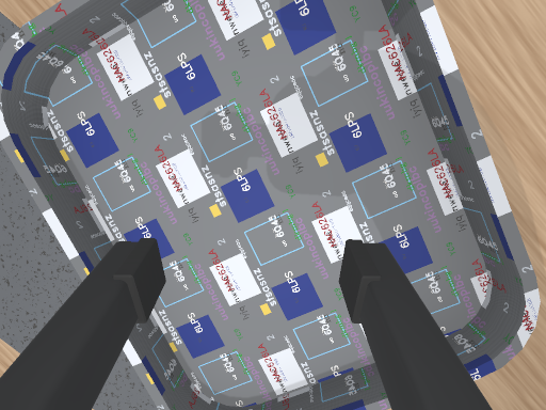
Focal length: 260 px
distance camera to the tray @ (267,185):
18 centimetres.
point (336,276) depth value:
19 centimetres.
point (428,229) observed depth:
18 centimetres.
camera distance difference point (542,379) vs point (39,66):
3 centimetres.
point (39,66) distance from the tray @ (267,185):
16 centimetres.
point (534,245) camera range:
18 centimetres.
